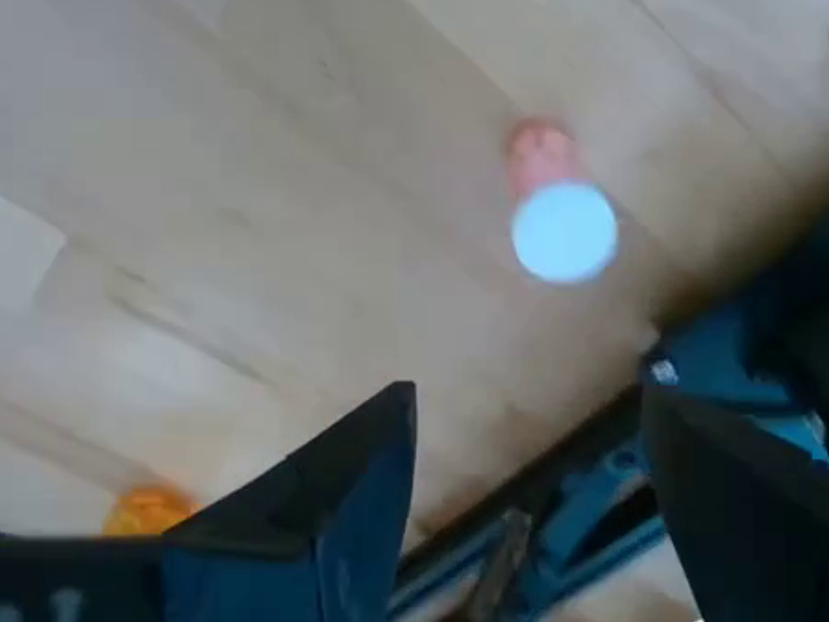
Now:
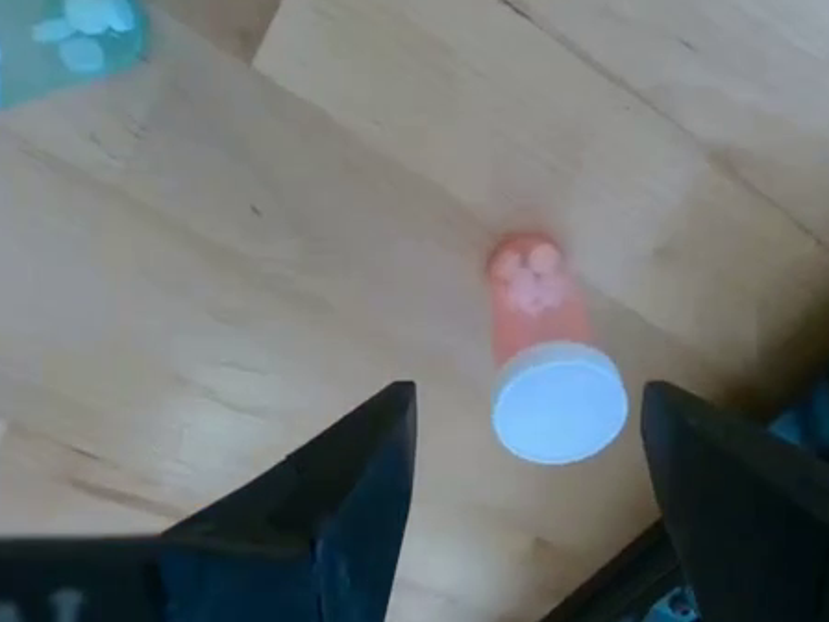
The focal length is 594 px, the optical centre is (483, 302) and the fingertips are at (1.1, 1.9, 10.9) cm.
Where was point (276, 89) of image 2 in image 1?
out of view
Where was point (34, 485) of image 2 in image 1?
[81, 300]
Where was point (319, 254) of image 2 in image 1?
[365, 112]
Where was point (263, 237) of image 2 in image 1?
[322, 91]
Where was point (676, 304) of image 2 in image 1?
[653, 200]
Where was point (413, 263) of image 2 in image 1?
[446, 132]
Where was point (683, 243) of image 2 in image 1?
[668, 148]
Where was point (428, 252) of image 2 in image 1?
[460, 124]
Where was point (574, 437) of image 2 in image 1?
[574, 254]
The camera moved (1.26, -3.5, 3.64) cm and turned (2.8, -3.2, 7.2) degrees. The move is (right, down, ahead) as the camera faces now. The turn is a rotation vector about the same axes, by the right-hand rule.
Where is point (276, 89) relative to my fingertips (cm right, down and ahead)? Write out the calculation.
Same point in image 1: out of view, so can't triangulate
Depth by eye: about 14.7 cm
Right of the camera = (x - centre x) * depth / focal length = (276 - 483) * 14.7 / 594 = -5.1 cm
Down from the camera = (y - centre y) * depth / focal length = (89 - 302) * 14.7 / 594 = -5.3 cm
Offset = (right, down, depth) - fingertips = (-5.1, -5.3, 14.7) - (1.1, 1.9, 10.9) = (-6.2, -7.2, 3.8) cm
Between the fingers? no
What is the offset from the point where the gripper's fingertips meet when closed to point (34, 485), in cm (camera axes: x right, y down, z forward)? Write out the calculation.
Same point in image 1: (81, 300)
Lens distortion: small
With the camera's turn undone = (81, 300) rotated by (-2.8, 3.2, -7.2) degrees = (131, 375)
Shift in y = 375 - 485 = -110 px
Pixels from centre = 375 - 302 = 73 px
Depth = (focal length * move down - pixels from centre * move ahead) / shift = (594 * (-3.5) - 73 * 3.64) / (-110) = (-2079 - 265.72) / (-110) = -2344.72 / (-110) = 21.3 cm
Right of the camera: about -16.4 cm
Down from the camera: about 6.7 cm
Offset = (right, down, depth) - fingertips = (-16.4, 6.7, 21.3) - (1.1, 1.9, 10.9) = (-17.5, 4.8, 10.4) cm
Between the fingers? no
